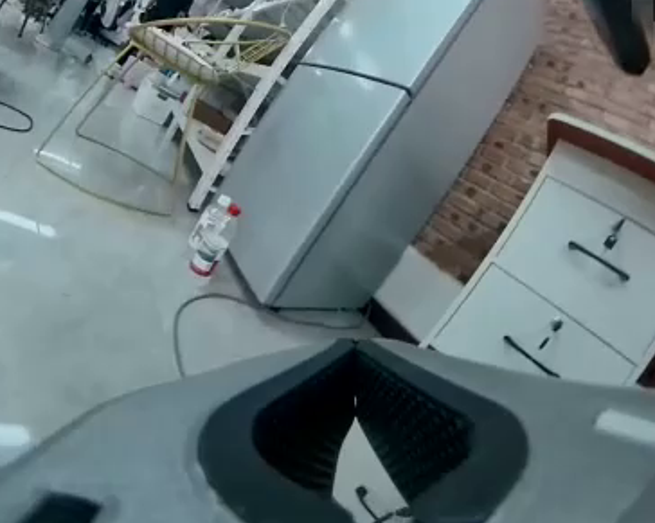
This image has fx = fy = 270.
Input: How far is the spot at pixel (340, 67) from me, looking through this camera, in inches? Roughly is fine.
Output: Estimated at 26 in.
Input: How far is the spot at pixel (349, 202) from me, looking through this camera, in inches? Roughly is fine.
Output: Estimated at 26 in.
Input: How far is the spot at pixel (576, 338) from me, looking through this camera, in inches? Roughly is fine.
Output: Estimated at 13 in.
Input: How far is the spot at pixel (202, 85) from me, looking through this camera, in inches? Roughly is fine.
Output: Estimated at 28 in.
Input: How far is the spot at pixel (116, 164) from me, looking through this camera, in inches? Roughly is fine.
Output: Estimated at 35 in.
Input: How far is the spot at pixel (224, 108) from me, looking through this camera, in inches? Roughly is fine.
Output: Estimated at 89 in.
